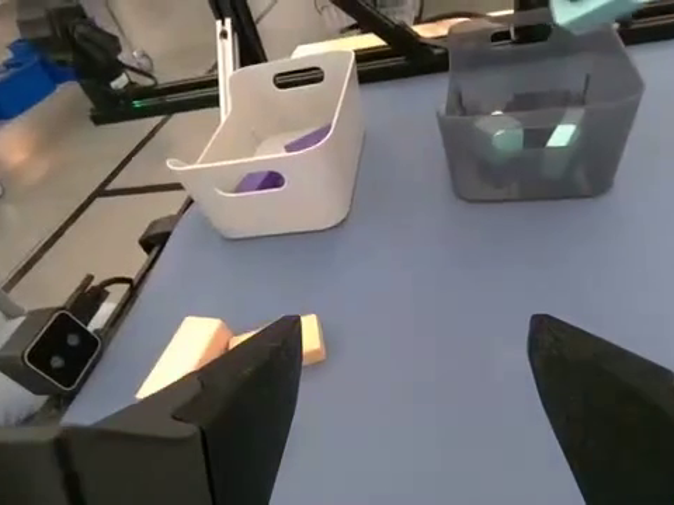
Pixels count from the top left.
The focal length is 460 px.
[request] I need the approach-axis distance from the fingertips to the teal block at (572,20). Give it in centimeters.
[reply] approx. 15.5cm
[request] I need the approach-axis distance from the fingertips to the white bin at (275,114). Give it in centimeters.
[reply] approx. 42.8cm
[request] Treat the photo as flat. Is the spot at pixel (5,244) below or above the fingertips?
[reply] above
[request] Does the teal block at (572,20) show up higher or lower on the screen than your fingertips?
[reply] higher
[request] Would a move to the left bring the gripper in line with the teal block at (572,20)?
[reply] no
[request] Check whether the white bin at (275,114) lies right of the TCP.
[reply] no
